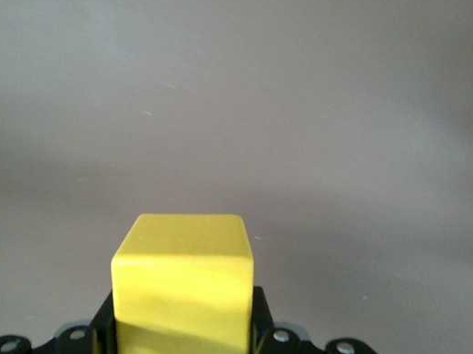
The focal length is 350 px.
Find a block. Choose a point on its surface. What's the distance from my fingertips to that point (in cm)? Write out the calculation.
Where the fingertips would meet: pixel (190, 305), depth ≈ 16.4 cm
Block: pixel (182, 269), depth ≈ 12.1 cm
Forward = object depth - fingertip depth = 12.1 - 16.4 = -4.3 cm
Right of the fingertips ≈ 0.0 cm
Down from the fingertips ≈ -2.8 cm
Total distance = √(forward² + right² + down²) = √((-4.3)² + 0.0² + (-2.8)²) = 5.1 cm
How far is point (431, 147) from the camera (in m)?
0.33
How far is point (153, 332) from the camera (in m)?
0.12
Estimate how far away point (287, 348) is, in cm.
10.8
